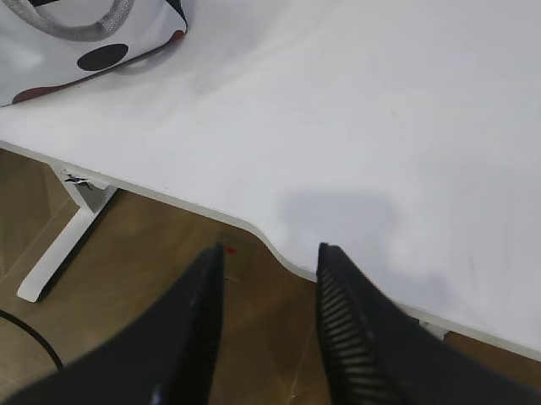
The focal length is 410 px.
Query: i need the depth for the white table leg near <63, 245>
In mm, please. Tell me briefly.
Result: 1282 mm, roughly.
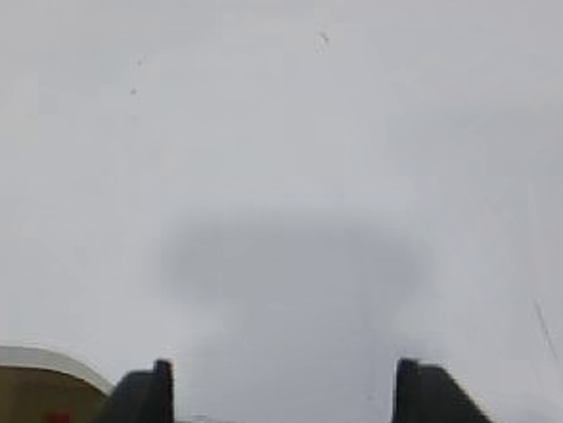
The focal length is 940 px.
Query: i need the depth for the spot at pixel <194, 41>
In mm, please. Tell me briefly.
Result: 444 mm, roughly.
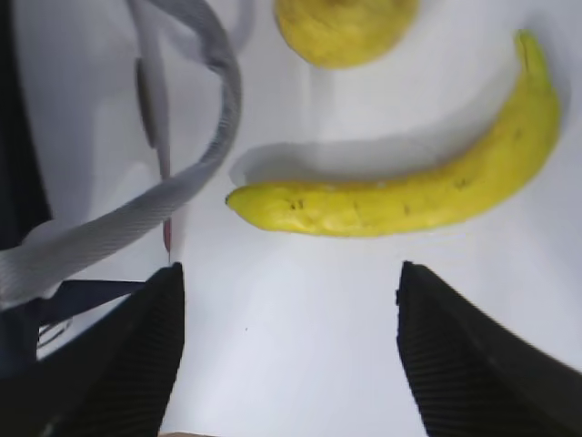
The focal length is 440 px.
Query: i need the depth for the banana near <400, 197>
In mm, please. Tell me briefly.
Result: 270 mm, roughly.
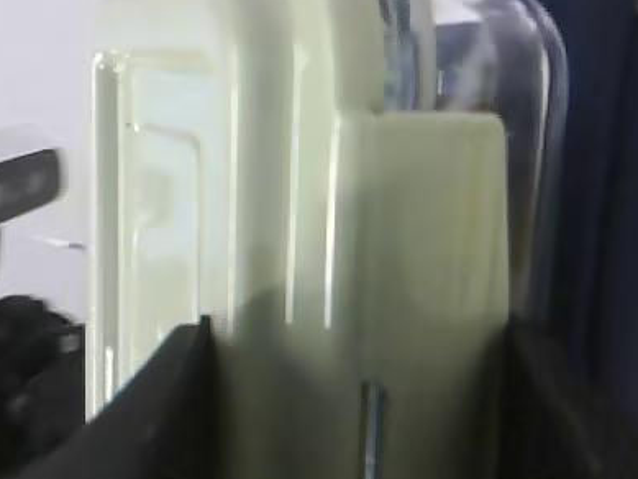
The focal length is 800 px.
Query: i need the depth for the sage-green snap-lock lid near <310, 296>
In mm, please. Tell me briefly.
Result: 97 mm, roughly.
